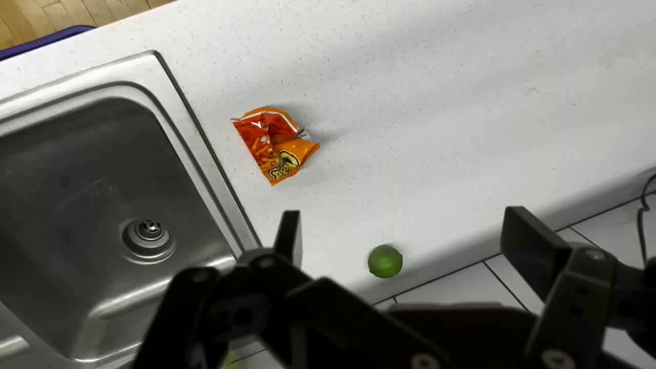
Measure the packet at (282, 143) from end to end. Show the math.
Actual size ≈ 10.4 cm
Edges: (260, 107), (298, 170)
Apparent size = √((298 - 260)² + (170 - 107)²) = 74 px
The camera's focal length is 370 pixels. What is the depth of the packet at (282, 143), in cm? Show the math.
Distance from the camera = focal length · actual size / apparent size = 370 · 10.4 / 74 = 52.0 cm
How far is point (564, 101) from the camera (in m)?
0.656
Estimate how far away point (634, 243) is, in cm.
74.0
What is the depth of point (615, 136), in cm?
71.8
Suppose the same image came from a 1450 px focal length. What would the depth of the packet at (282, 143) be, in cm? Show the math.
Distance from the camera = focal length · actual size / apparent size = 1450 · 10.4 / 74 = 203.8 cm
